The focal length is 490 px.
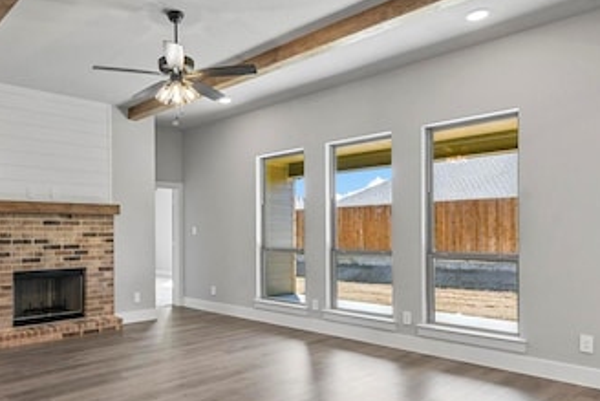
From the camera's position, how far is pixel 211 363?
4254mm

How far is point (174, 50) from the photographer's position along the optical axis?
3.38 m

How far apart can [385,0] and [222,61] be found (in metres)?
1.66

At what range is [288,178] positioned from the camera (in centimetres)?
667

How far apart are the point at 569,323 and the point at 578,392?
54cm

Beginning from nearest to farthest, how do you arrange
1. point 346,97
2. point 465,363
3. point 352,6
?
point 352,6 → point 465,363 → point 346,97

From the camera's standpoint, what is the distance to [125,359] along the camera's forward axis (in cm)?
426

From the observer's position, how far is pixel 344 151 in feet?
19.5

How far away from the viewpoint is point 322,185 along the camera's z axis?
19.5ft

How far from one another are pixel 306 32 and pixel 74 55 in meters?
2.08

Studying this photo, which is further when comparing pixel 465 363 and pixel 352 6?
pixel 465 363

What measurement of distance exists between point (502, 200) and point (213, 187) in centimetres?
392

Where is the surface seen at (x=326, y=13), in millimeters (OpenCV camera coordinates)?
(156, -1384, 3851)

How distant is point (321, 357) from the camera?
460cm

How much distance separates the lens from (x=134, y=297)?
6.16 m

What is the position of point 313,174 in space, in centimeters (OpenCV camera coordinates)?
(11, -29, 599)

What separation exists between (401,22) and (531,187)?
180cm

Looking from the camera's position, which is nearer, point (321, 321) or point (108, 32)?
point (108, 32)

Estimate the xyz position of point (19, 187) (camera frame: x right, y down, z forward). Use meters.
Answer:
(-3.14, -0.15, 5.02)

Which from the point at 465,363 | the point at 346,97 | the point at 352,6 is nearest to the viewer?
the point at 352,6

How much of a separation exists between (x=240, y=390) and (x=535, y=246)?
8.89 ft

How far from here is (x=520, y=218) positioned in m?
4.54
